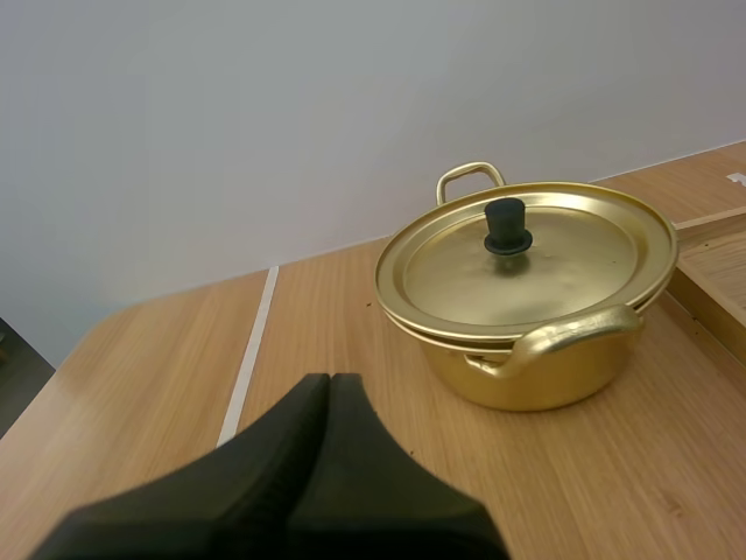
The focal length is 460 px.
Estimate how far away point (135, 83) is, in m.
0.391
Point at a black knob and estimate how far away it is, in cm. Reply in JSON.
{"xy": [508, 238], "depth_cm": 26.0}
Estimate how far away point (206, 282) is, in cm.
51.2
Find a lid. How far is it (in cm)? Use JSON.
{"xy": [462, 274], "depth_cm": 26.2}
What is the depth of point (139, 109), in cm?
40.4
